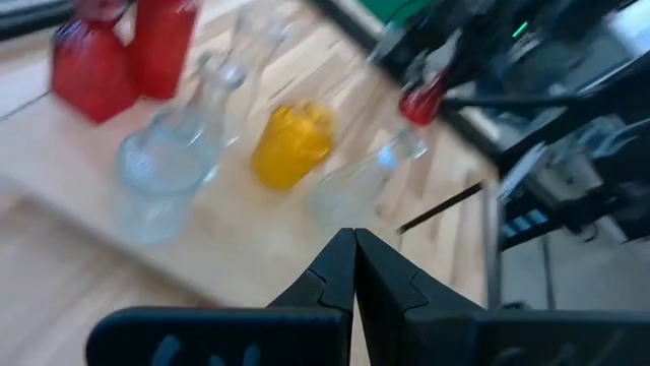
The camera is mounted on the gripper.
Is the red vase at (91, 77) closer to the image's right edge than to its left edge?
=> no
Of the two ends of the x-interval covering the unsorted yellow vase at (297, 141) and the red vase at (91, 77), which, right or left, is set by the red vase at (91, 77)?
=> left
